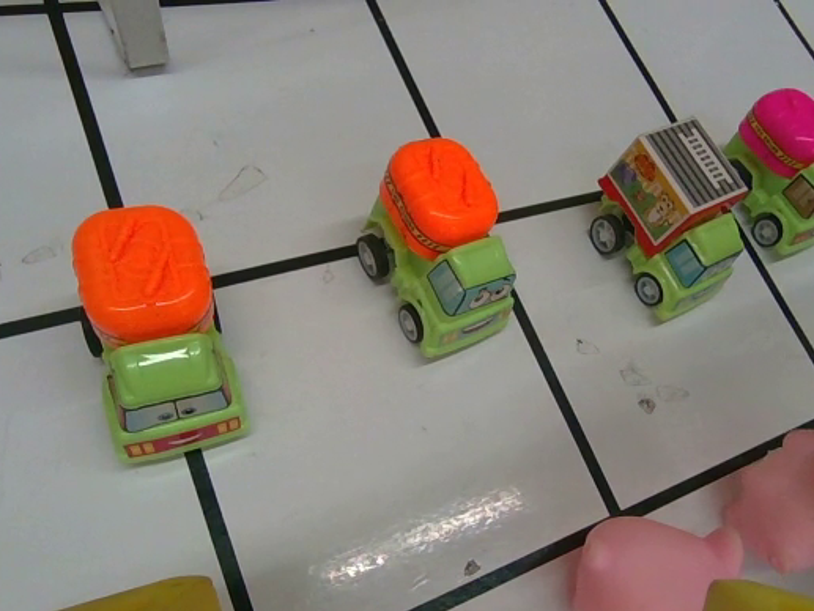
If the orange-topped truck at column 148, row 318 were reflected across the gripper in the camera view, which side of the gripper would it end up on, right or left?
right
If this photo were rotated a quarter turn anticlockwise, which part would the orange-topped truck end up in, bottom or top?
bottom
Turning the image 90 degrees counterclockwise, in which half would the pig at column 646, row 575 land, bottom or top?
top
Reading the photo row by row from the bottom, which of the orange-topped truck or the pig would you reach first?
the pig
